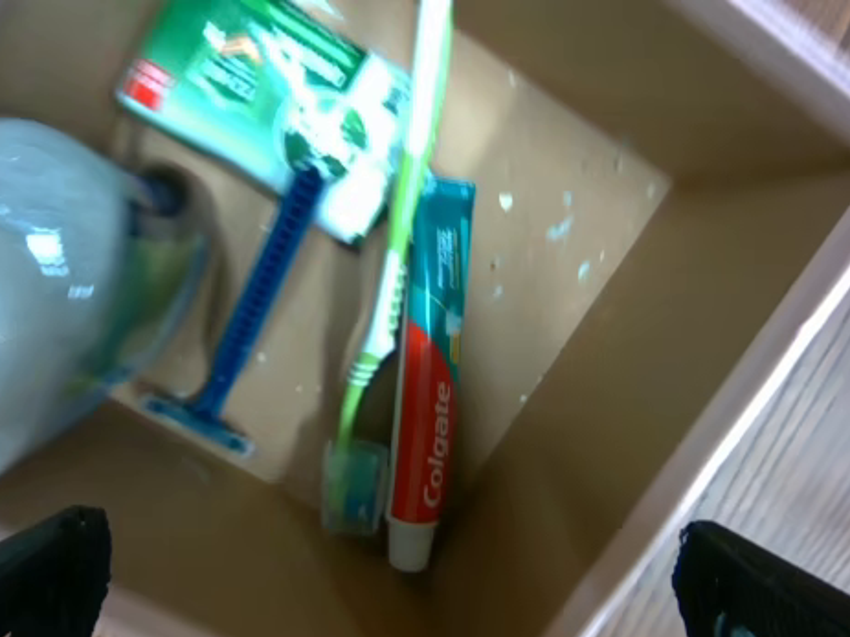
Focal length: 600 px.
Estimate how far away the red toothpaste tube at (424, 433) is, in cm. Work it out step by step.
True size ≈ 14.5 cm
Endpoints: (412, 571), (447, 180)
Apparent size = √((447 − 412)² + (571 − 180)²) = 393 px
Depth = focal length × true size ÷ apparent size = 600 × 14.5 ÷ 393 = 22.1 cm
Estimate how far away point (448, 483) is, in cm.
24.0
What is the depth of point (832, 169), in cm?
14.5
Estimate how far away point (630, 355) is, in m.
0.188
